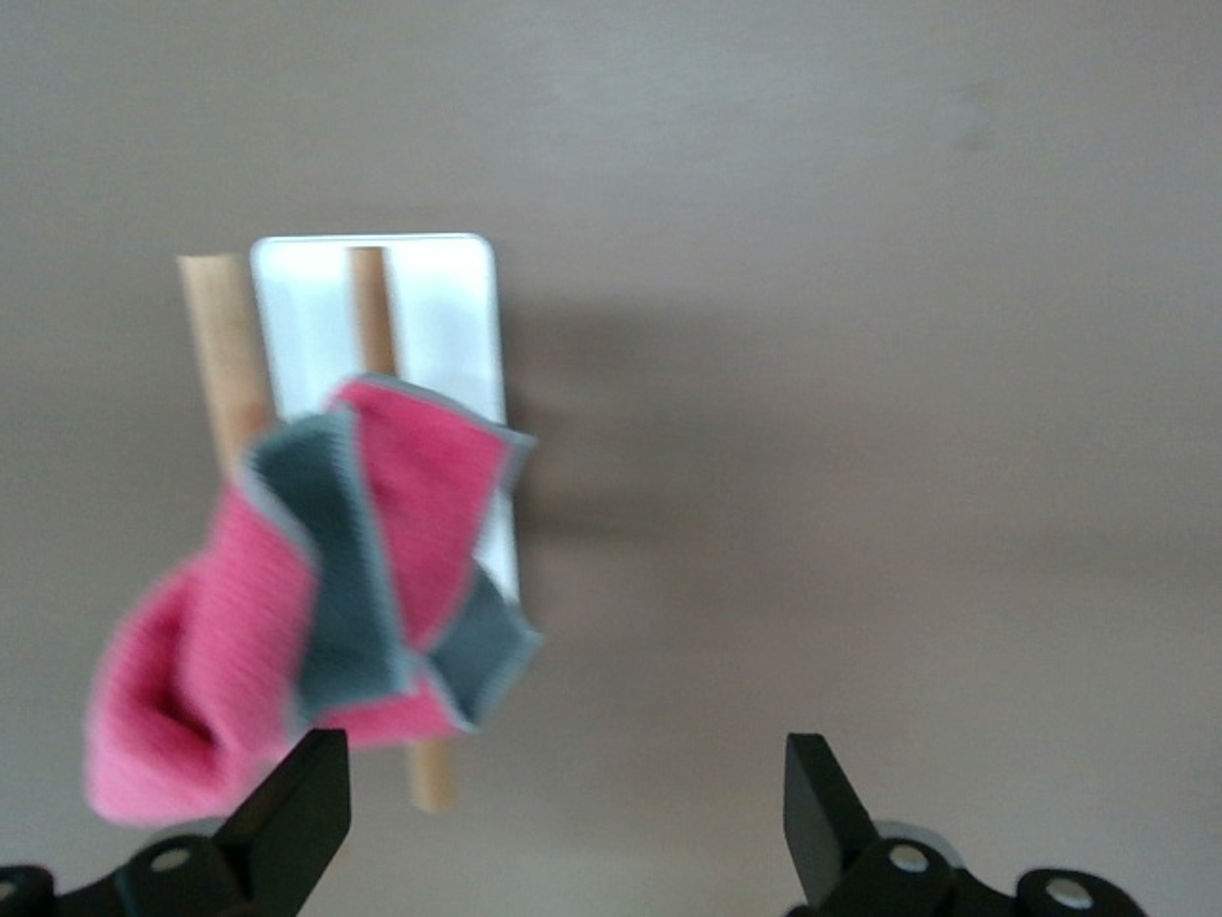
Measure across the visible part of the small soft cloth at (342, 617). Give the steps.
Physical span: about 14.7 cm
Endpoints: (196, 817), (487, 422)
Apparent span = sqrt((487 - 196)^2 + (817 - 422)^2) = 491 px
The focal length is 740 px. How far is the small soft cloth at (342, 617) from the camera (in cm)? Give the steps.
Distance = focal length * physical span / apparent span = 740 * 14.7 / 491 = 22.2 cm
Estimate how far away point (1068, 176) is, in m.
0.35
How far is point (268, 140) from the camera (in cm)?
32.6
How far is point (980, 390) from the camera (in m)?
0.38
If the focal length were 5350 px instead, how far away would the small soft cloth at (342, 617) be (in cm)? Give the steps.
Distance = focal length * physical span / apparent span = 5350 * 14.7 / 491 = 160.2 cm
